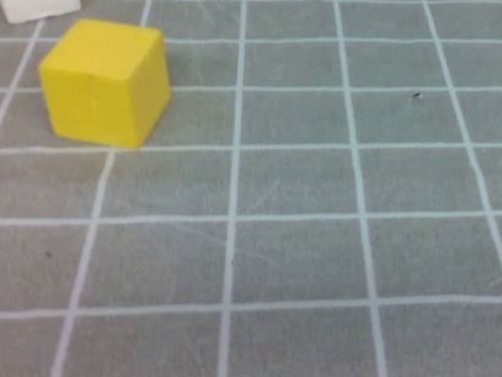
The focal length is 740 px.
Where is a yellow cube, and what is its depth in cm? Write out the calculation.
Pixel: (105, 84)
Opposite edges: (40, 73), (170, 92)
Size in the image = √((170 - 40)² + (92 - 73)²) = 131 px
Real size ≈ 5.4 cm
Depth = focal length · real size / size in the image = 740 · 5.4 / 131 = 30.5 cm
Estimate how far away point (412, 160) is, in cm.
30.5
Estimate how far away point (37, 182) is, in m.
0.28
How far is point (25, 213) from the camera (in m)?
0.27
